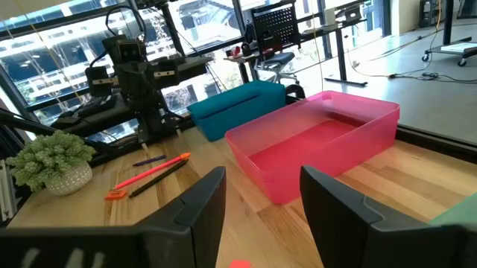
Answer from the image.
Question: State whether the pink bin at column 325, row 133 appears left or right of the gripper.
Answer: right

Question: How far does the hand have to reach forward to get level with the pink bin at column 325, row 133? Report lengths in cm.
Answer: ~38.0 cm

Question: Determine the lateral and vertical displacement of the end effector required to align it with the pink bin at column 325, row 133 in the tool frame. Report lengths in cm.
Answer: 16.0 cm right, 12.1 cm down

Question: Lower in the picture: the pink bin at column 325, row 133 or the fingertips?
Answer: the fingertips

